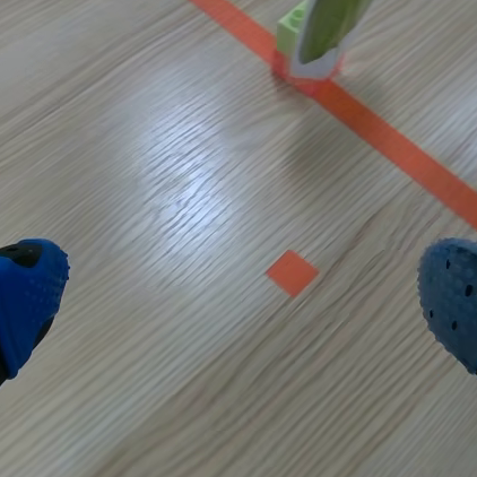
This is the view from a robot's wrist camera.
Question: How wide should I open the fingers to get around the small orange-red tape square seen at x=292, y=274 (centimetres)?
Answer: 2.0 centimetres

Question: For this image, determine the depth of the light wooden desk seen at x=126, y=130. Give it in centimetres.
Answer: 26.7 centimetres

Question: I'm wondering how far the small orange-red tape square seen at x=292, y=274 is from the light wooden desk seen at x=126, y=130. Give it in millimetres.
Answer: 130 millimetres

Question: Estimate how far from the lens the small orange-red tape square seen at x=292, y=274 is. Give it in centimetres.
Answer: 22.9 centimetres

